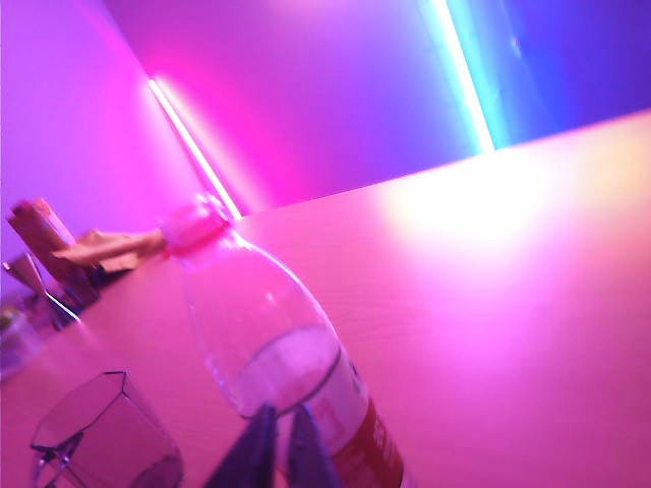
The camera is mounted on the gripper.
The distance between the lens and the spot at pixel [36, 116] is 6.8 feet.
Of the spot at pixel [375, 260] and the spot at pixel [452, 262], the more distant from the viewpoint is the spot at pixel [375, 260].
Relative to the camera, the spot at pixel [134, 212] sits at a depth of 7.9 feet.
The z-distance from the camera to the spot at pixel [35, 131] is 6.7 feet.
